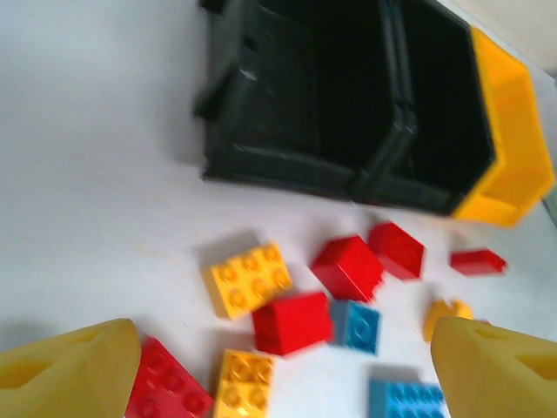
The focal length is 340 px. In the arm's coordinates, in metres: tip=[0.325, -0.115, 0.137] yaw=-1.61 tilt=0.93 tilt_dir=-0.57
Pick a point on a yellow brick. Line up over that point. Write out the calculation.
Yellow brick: pixel (248, 279)
Where the gripper would land: (163, 328)
Error right in the image ≈ 0.042 m
Error up in the image ≈ 0.028 m
Image right, in the arm's axes = (cos(yaw), sin(yaw)) = (cos(-1.61), sin(-1.61)) = (-0.039, -0.999)
Image up, in the arm's axes = (-sin(yaw), cos(yaw)) = (0.999, -0.039)
Move = error right * image right + error up * image up = 0.042 * (-0.039, -0.999) + 0.028 * (0.999, -0.039) = (0.026, -0.043) m
Goal = tip + move = (0.325, -0.115) + (0.026, -0.043) = (0.351, -0.158) m
Length of the move = sqrt(0.026^2 + (-0.043)^2) = 0.050 m
Lined up already (within 0.02 m)? 0.050 >= 0.02, so no
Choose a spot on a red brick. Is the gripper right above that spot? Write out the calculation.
Red brick: pixel (291, 322)
Where the gripper would land: (163, 328)
Error right in the image ≈ 0.066 m
Error up in the image ≈ 0.003 m
Image right, in the arm's axes = (cos(yaw), sin(yaw)) = (cos(-1.61), sin(-1.61)) = (-0.039, -0.999)
Image up, in the arm's axes = (-sin(yaw), cos(yaw)) = (0.999, -0.039)
Move = error right * image right + error up * image up = 0.066 * (-0.039, -0.999) + 0.003 * (0.999, -0.039) = (0.000, -0.066) m
Goal = tip + move = (0.325, -0.115) + (0.000, -0.066) = (0.325, -0.181) m
Length of the move = sqrt(0.000^2 + (-0.066)^2) = 0.066 m
Lined up (within 0.02 m)? 0.066 >= 0.02, so no
